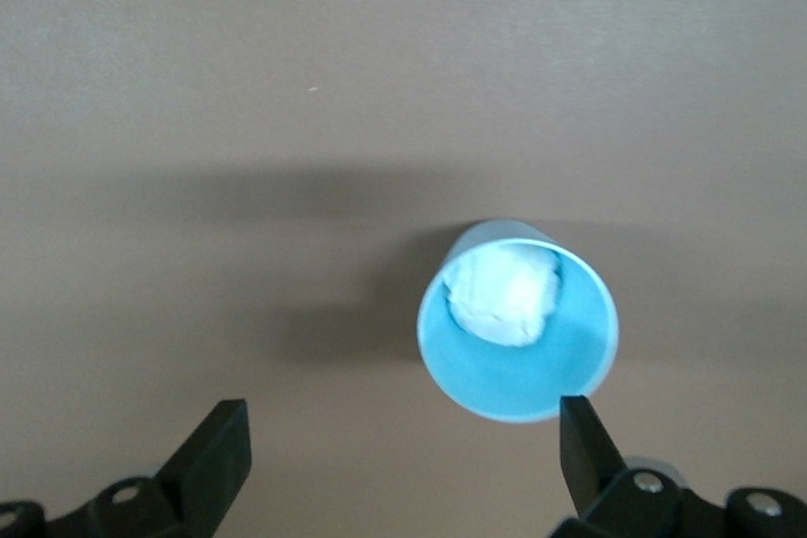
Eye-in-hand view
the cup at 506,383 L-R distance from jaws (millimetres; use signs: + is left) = -41
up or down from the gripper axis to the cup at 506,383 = down
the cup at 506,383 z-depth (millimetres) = 234
